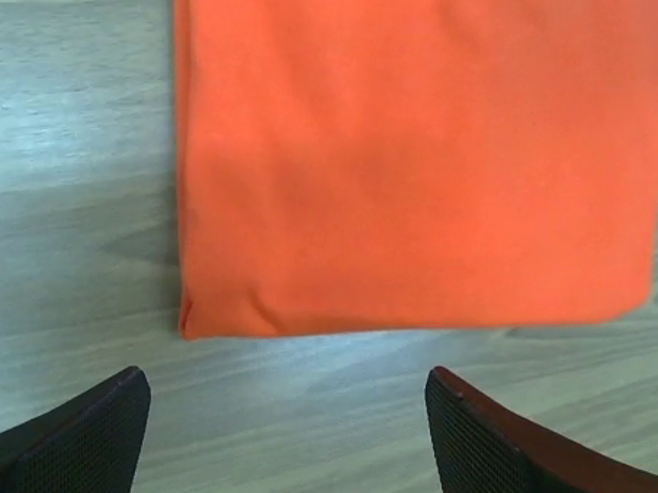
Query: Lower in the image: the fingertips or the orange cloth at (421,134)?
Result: In the image, the fingertips appear lower than the orange cloth at (421,134).
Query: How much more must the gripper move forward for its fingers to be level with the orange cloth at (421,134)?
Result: Around 11.3cm forward.
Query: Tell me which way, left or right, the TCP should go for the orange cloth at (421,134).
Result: For the orange cloth at (421,134), it's right.
